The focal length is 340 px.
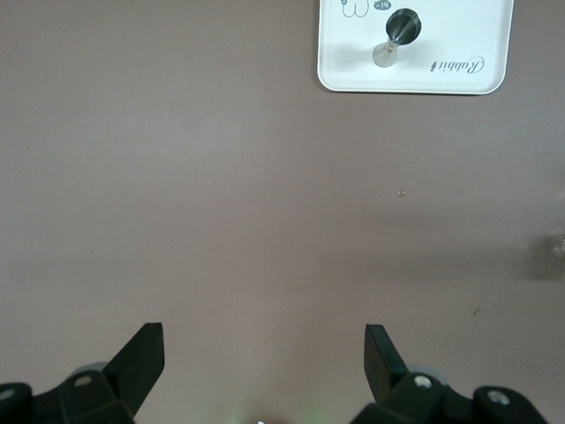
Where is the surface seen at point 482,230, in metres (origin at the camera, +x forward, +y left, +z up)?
(0.607, -0.352, -0.027)

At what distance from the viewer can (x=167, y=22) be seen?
1.898ft

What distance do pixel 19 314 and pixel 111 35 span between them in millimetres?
558

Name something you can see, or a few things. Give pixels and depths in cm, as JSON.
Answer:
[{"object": "tray", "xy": [353, 53], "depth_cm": 57.2}]

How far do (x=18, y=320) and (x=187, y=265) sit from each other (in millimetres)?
363

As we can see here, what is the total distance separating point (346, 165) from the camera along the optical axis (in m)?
0.601

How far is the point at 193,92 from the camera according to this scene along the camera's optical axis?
23.36 inches

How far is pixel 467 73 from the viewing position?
0.568 meters

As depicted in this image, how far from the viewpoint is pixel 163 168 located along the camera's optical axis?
614 millimetres

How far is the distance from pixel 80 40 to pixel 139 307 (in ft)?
1.613

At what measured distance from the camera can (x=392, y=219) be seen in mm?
611

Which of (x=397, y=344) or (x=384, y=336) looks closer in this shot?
(x=384, y=336)

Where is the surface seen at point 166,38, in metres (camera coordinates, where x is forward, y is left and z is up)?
(0.582, 0.204, 0.304)

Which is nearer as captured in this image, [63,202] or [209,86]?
[209,86]

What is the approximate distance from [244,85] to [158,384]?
597 millimetres

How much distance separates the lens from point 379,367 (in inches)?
4.95

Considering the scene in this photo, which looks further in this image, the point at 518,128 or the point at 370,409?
the point at 518,128

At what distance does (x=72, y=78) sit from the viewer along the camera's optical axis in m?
0.598
